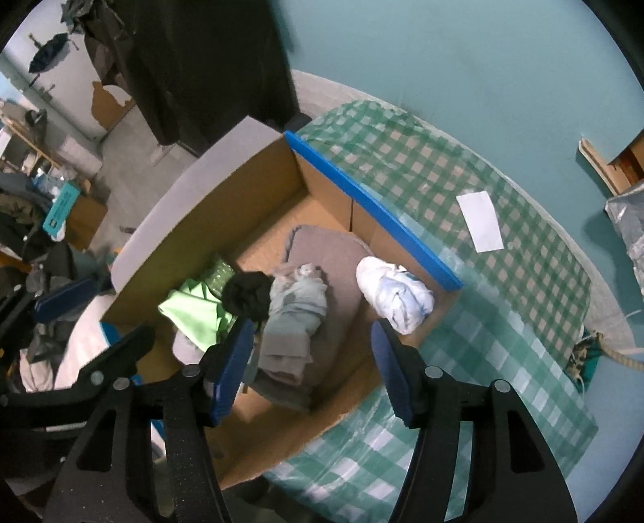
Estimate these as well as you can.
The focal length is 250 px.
With the spot at (188, 395) set to zero depth, the spot at (305, 177) sits at 23.4cm.
The distance from the camera to the spot at (276, 94) is 86.2cm.
Of the spot at (458, 228) and the spot at (398, 453), the more distant from the viewpoint is the spot at (458, 228).
